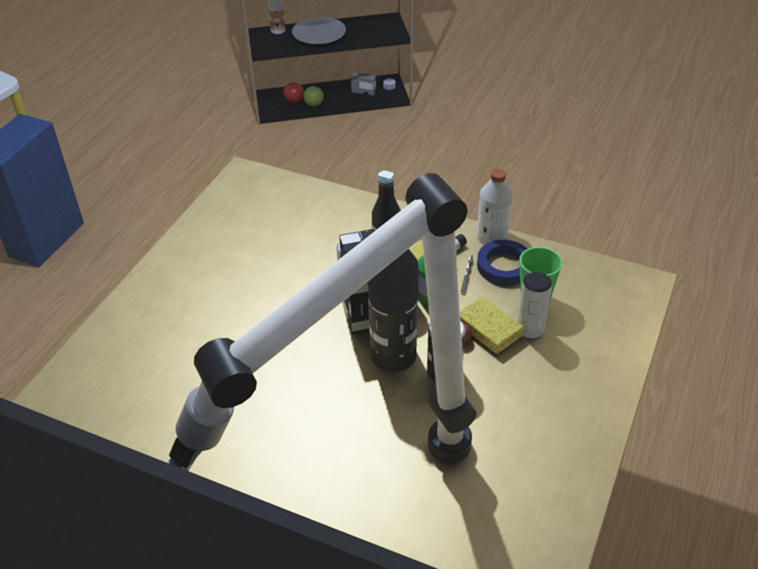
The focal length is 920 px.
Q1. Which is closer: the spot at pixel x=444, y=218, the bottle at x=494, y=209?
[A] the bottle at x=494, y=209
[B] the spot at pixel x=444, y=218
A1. [B]

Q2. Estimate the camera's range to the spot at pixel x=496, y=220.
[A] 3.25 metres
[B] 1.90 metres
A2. [B]

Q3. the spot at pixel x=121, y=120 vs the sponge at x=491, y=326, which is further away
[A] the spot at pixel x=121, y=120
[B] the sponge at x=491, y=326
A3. [A]

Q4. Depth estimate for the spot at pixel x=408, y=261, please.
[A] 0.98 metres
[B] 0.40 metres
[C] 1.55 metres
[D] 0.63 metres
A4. [C]

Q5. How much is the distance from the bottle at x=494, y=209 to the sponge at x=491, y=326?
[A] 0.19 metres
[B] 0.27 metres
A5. [B]

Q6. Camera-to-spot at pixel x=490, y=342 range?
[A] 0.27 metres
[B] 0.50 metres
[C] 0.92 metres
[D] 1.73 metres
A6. [D]

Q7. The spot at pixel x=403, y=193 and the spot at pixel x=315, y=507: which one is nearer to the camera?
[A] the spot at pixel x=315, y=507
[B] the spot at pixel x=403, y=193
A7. [A]

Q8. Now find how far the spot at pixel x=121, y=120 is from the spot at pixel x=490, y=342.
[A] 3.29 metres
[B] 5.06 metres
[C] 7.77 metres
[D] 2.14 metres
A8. [D]

